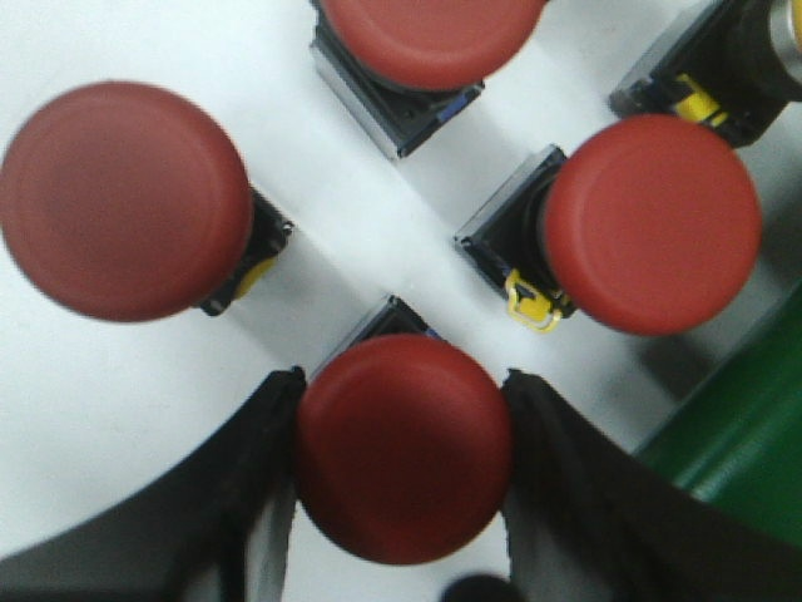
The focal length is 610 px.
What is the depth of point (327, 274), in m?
0.175
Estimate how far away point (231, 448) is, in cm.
8.9
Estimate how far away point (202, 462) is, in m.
0.085
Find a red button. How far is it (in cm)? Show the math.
Location: (127, 210)
Edges: (126, 83), (126, 320)
Span in the image = 320 − 83 = 237 px
Physical span ≈ 3.7 cm
Depth = focal length × physical span / span in the image = 610 × 3.7 / 237 = 9.5 cm
